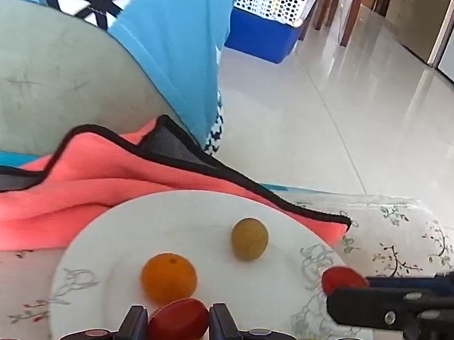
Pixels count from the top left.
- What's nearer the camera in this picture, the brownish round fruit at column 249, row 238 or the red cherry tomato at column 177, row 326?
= red cherry tomato
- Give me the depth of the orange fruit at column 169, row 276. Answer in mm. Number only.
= 242
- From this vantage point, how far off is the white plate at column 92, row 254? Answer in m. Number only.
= 0.263
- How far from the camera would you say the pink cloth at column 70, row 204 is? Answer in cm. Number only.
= 28.6
